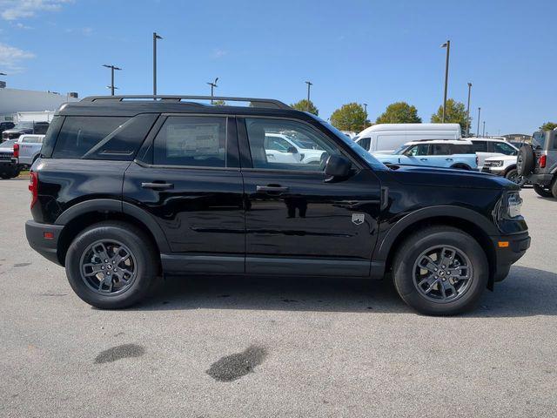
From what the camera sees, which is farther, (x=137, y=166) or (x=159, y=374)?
(x=137, y=166)

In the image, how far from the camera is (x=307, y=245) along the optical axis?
13.8 feet

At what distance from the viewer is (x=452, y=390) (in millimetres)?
3020

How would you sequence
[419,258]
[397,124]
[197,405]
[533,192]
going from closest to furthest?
[197,405], [419,258], [533,192], [397,124]

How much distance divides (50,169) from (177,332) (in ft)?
6.34

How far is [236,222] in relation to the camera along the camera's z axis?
13.9ft

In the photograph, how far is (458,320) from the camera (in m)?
4.21

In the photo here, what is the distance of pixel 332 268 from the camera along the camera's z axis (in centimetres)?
422

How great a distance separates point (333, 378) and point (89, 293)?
2492mm

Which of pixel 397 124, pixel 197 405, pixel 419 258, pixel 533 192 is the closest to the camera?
pixel 197 405

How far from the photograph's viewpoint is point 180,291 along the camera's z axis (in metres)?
5.02

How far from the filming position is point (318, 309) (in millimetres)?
4457

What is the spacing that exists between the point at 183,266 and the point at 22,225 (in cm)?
580

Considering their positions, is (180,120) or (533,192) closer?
(180,120)

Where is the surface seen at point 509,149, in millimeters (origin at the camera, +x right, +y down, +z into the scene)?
(8832, -2279, 18094)

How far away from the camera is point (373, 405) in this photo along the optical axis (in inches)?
112

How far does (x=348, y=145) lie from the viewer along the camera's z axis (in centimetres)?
436

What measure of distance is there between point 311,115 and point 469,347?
7.96 feet

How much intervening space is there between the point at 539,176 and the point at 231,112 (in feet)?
38.7

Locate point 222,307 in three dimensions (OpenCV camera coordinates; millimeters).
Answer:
(-532, 937, 4488)

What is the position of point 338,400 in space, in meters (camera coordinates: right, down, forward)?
(0.37, 1.17, 2.90)

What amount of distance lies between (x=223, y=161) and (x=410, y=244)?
184 centimetres

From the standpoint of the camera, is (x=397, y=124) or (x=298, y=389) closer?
(x=298, y=389)
